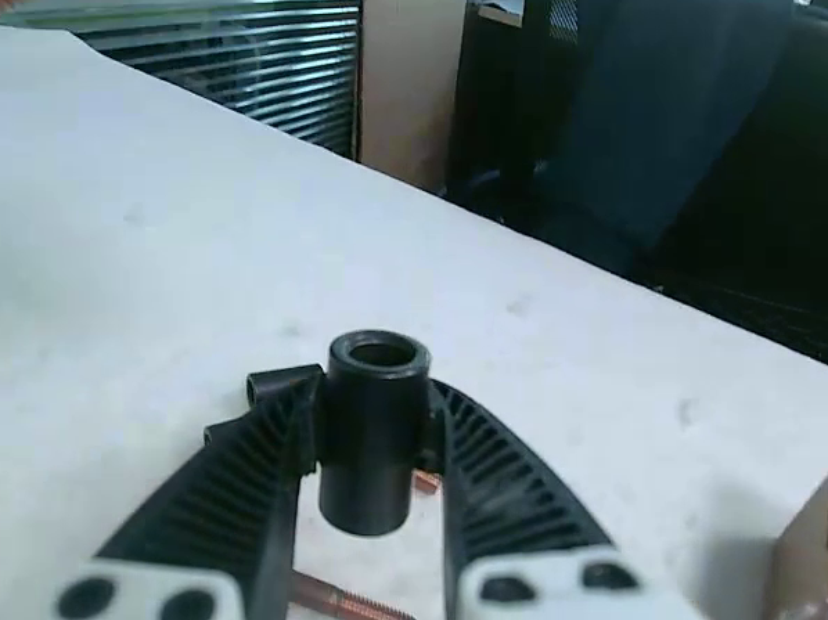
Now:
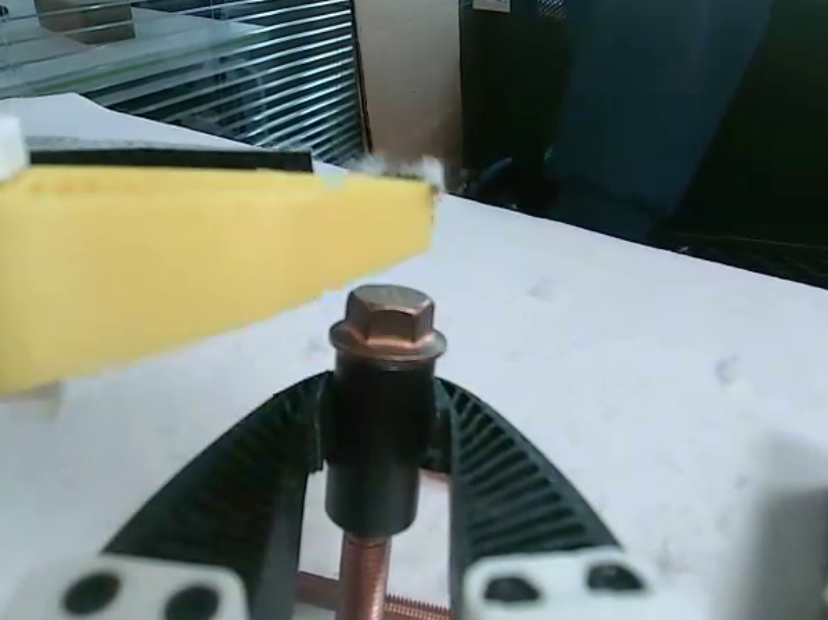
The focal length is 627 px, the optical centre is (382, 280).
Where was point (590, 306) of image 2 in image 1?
[565, 329]
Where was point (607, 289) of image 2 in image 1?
[583, 315]
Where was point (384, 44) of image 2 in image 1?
[386, 36]
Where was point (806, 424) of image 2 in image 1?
[758, 473]
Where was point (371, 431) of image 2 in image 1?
moved
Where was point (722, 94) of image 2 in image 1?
[720, 143]
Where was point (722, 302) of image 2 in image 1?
[690, 343]
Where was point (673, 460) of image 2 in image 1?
[630, 492]
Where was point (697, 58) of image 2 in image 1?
[702, 104]
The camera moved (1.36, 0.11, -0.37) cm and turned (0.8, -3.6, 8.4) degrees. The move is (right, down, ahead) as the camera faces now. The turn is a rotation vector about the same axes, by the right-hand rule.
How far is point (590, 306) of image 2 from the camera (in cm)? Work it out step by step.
Match in image 1: (565, 329)
Lens distortion: small
Without the rotation = (565, 329) rotated by (-0.8, 3.6, -8.4) degrees = (615, 308)
Parallax in x = 615 - 590 = 25 px
Pixels from centre = 615 - 382 = 233 px
Depth = (focal length * move right - pixels from centre * move ahead) / parallax = (627 * 1.36 - 233 * (-0.37)) / 25 = (852.72 - (-86.21)) / 25 = 938.93 / 25 = 37.6 cm
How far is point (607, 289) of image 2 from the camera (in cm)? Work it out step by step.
Match in image 1: (583, 315)
Lens distortion: small
Without the rotation = (583, 315) rotated by (-0.8, 3.6, -8.4) degrees = (631, 291)
Parallax in x = 631 - 607 = 24 px
Pixels from centre = 631 - 382 = 249 px
Depth = (focal length * move right - pixels from centre * move ahead) / parallax = (627 * 1.36 - 249 * (-0.37)) / 24 = (852.72 - (-92.13)) / 24 = 944.85 / 24 = 39.4 cm
